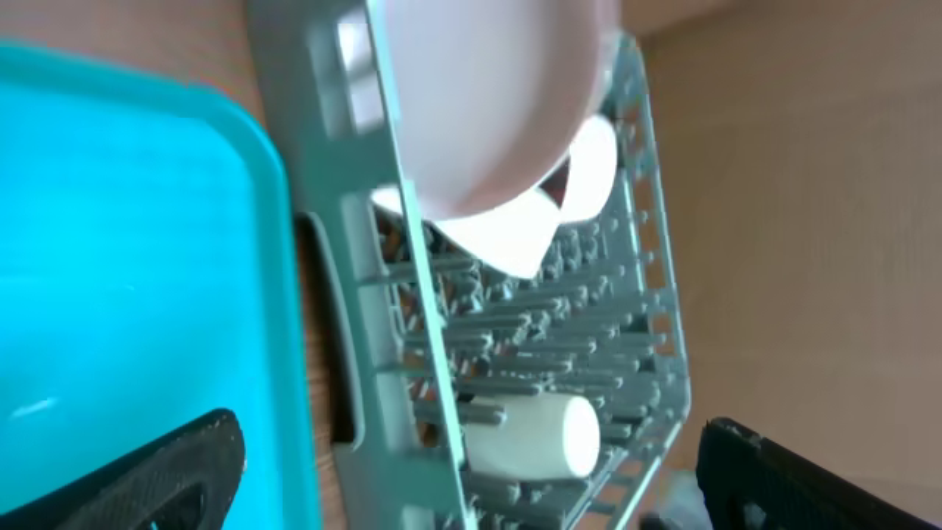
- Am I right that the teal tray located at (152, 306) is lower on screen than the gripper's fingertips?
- nope
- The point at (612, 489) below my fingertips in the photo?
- yep
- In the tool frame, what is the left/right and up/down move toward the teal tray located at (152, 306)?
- 16.3 cm to the left, 5.3 cm down
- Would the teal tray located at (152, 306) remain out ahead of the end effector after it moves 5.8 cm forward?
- yep
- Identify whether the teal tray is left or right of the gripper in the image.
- left
